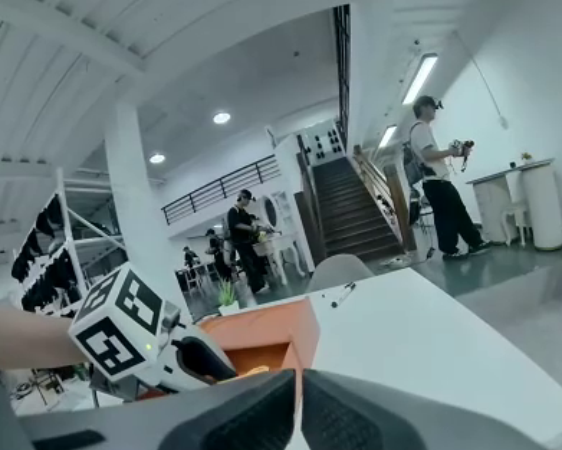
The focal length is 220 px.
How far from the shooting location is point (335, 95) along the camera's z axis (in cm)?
709.6

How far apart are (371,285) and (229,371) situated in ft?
1.568

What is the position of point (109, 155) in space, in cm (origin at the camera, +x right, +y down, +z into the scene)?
(-156.7, -68.5, 174.4)

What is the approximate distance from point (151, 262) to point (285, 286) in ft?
6.934

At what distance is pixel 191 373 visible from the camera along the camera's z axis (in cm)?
20.4

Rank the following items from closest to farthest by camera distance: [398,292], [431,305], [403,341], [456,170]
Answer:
[403,341], [431,305], [398,292], [456,170]

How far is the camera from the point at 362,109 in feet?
12.495

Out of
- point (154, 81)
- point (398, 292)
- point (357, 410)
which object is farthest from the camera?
point (154, 81)

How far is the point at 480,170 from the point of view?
2405mm

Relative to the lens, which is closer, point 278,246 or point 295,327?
point 295,327

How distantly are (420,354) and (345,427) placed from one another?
26.1cm

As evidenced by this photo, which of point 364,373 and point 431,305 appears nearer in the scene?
point 364,373

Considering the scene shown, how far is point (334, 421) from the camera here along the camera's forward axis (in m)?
0.058

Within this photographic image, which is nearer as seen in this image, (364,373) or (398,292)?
(364,373)

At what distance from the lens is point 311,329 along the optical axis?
350 mm

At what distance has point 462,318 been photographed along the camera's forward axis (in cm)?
26.1

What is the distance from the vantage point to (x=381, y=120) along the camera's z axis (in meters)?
4.385

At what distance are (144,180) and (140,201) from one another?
0.226 m

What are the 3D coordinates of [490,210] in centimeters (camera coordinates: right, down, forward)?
(233.5, -26.4, 185.0)

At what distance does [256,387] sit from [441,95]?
4.289m

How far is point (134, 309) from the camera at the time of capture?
16.8cm

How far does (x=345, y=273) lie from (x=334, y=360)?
2.831ft

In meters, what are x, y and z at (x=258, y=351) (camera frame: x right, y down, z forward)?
(-0.039, 0.195, 0.301)
